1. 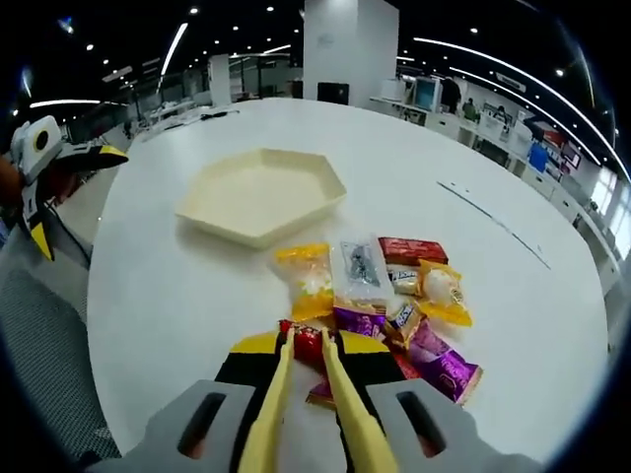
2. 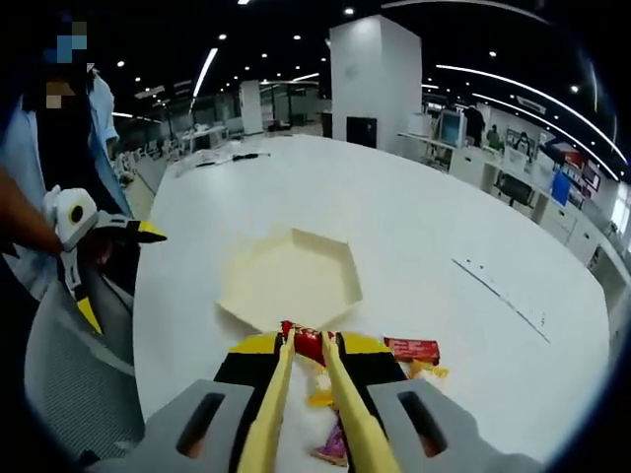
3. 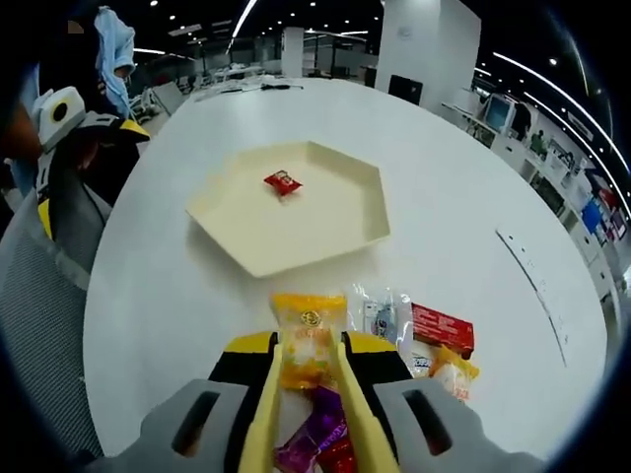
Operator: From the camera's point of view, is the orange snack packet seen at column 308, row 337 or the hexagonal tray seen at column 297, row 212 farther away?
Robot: The hexagonal tray
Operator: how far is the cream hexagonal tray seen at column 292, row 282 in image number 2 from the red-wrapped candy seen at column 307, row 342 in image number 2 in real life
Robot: 20.4 cm
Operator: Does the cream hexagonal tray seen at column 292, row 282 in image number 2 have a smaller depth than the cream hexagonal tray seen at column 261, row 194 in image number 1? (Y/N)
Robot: N
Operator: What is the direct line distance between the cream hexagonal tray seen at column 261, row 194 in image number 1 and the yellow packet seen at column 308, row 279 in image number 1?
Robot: 15.9 cm
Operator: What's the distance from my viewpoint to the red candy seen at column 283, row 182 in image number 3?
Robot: 23.2 cm
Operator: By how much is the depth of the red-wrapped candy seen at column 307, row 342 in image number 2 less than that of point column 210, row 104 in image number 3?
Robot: 51.6 cm
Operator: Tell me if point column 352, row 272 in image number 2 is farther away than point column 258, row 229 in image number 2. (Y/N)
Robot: N
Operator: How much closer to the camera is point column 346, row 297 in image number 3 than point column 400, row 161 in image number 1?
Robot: 23.7 cm
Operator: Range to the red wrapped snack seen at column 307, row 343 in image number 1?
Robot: 12.4 cm
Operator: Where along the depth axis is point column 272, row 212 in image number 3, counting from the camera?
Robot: 22.2 cm
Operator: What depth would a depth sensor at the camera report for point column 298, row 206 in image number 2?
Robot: 52.9 cm
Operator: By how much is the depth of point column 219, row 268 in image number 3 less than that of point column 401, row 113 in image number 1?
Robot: 202.3 cm
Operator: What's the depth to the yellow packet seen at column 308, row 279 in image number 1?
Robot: 16.2 cm
